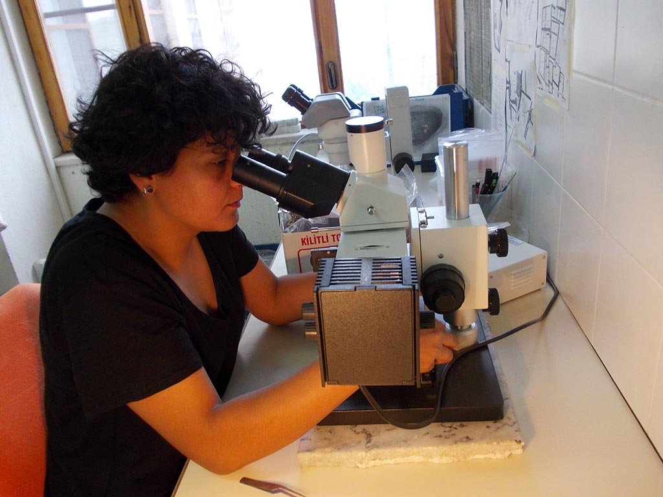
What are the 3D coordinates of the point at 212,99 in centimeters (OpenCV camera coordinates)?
(-21, -26, 86)

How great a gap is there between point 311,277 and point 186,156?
1.49ft

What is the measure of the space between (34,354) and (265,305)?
465mm

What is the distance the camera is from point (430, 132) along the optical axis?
6.83 ft

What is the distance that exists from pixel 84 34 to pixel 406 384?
2.90 meters

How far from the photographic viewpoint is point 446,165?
2.39 ft

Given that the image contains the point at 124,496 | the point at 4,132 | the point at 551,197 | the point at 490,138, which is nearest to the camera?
the point at 124,496

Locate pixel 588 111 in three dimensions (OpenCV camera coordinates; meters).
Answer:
(0.45, -0.24, 0.87)

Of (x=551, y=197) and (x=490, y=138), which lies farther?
(x=490, y=138)

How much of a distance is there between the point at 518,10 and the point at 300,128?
1711mm

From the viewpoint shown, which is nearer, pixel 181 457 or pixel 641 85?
pixel 641 85

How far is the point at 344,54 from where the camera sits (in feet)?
9.00

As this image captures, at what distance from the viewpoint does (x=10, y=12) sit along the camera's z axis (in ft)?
8.41

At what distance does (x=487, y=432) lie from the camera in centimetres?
72

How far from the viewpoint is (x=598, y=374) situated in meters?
0.84

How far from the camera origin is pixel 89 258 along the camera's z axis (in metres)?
0.79

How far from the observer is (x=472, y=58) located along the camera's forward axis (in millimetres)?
2209

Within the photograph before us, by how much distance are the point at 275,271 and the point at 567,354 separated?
2.66 feet

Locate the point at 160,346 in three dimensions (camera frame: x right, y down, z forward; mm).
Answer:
(-260, 150, 752)

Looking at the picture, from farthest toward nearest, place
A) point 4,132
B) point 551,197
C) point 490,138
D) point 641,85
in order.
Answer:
point 4,132 → point 490,138 → point 551,197 → point 641,85

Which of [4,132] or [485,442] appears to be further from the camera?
[4,132]

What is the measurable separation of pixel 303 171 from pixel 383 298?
273 mm

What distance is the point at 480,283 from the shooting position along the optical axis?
2.46 ft
